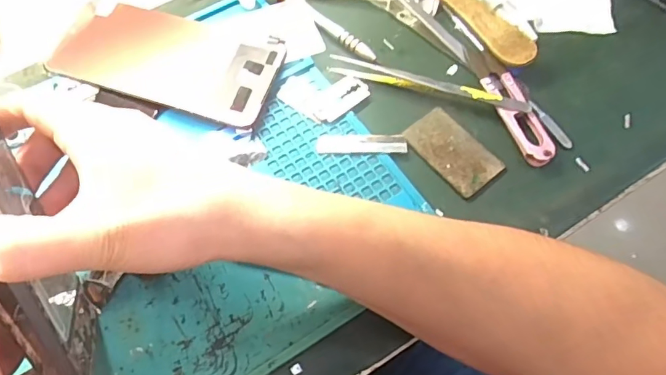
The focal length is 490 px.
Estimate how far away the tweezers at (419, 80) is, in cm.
33.5
